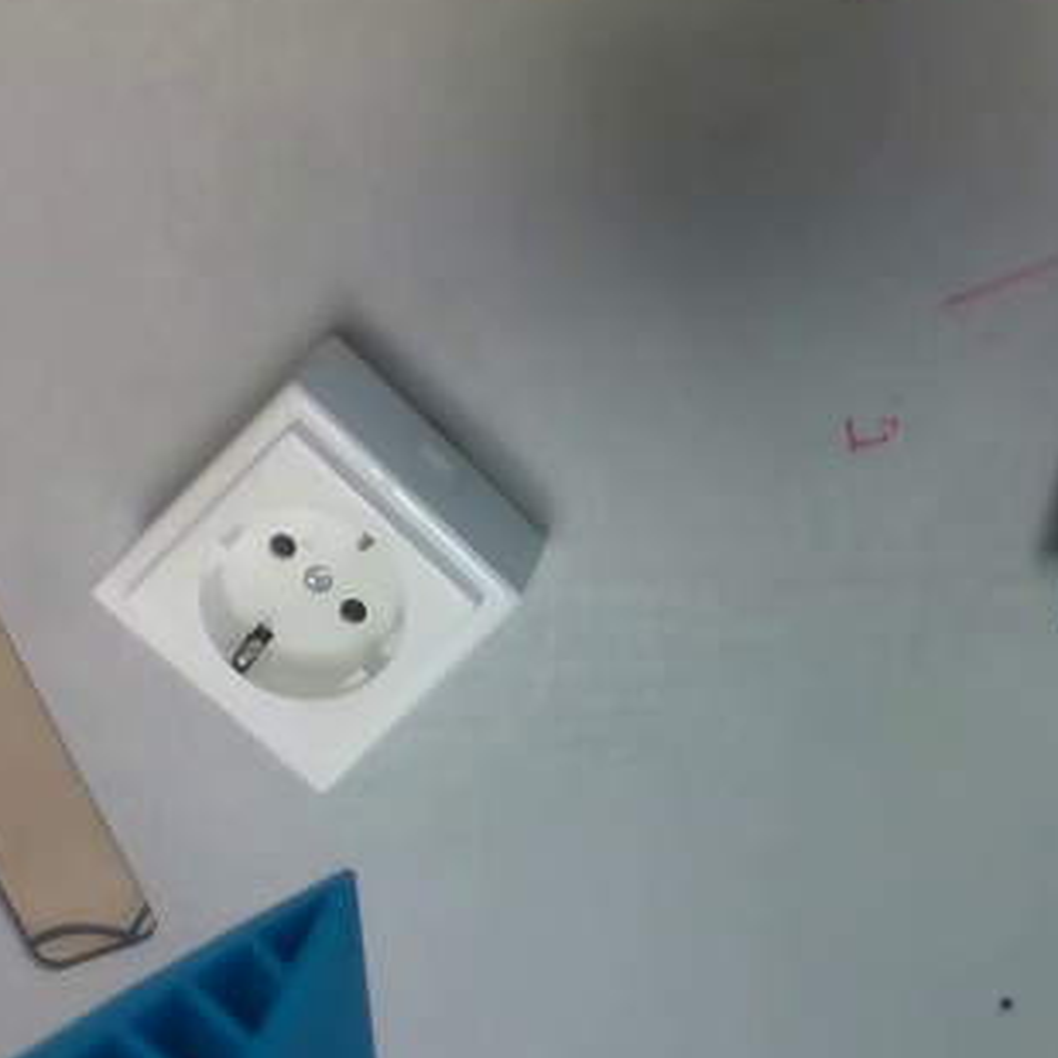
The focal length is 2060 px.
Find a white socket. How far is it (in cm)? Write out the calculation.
Location: (340, 556)
Opposite edges: (212, 696), (446, 446)
Span in pixels = sqrt((446 - 212)**2 + (696 - 446)**2) = 342 px
Real span ~ 5.6 cm
Depth = focal length * real span / span in pixels = 2060 * 5.6 / 342 = 33.7 cm
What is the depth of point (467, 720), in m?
0.367
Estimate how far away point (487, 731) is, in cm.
36.9
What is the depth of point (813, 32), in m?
0.323
